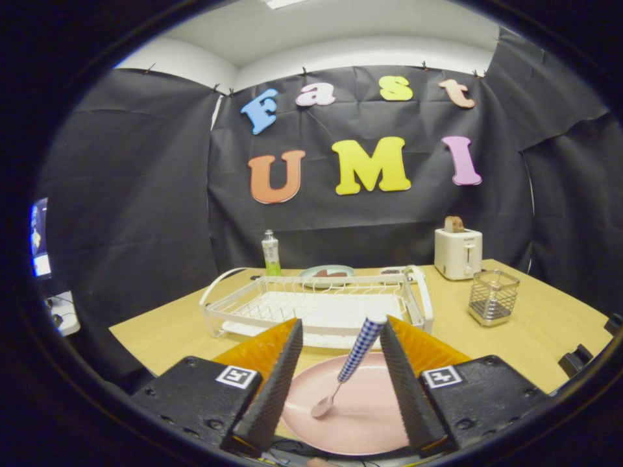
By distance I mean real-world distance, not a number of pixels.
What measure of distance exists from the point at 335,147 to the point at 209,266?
96.5cm

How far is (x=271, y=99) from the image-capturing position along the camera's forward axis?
1018 millimetres

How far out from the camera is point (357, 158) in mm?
938

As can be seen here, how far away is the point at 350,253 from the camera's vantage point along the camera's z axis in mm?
954

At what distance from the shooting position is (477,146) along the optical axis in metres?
0.726

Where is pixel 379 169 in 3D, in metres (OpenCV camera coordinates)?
(0.312, -0.349, 0.906)

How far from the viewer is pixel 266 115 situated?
3.365 ft

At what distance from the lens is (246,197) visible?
1.064 m

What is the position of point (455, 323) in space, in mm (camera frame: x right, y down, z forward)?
(274, 206, 301)

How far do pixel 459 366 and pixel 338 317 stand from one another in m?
0.390

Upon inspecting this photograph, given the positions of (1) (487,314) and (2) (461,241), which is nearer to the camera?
(1) (487,314)

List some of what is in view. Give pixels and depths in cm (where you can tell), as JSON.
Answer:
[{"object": "pink plate", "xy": [370, 416]}, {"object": "counter", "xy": [533, 337]}, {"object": "white toaster", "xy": [459, 251], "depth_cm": 50.8}, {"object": "dish rack", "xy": [318, 308], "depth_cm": 46.7}, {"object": "green-bottomed bottle", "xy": [271, 252], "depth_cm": 75.6}, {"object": "wire basket", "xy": [493, 297]}]

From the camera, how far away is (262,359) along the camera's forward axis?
8.7 cm

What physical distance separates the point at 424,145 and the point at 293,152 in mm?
669

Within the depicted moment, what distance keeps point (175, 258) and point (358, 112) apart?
125.3 centimetres

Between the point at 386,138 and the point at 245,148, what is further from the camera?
the point at 245,148

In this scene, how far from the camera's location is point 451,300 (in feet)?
1.333
